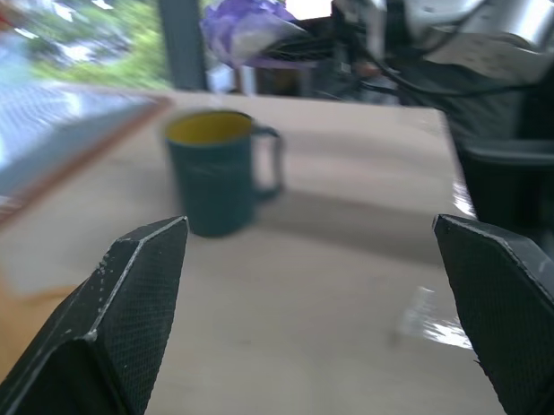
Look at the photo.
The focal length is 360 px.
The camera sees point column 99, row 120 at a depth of 21.5 in.
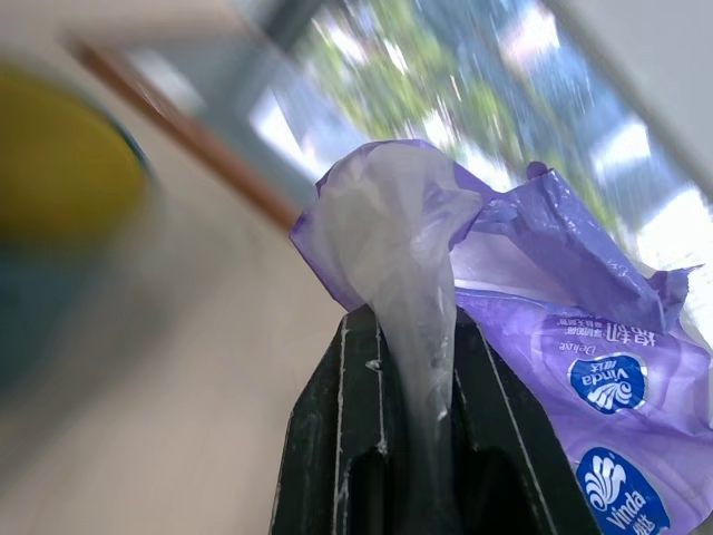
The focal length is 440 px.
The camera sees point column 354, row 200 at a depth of 4.1 in.
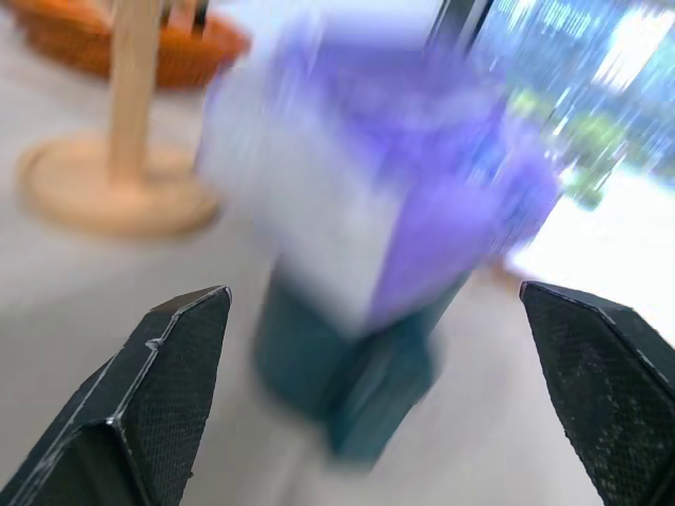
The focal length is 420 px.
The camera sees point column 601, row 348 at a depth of 2.8 in.
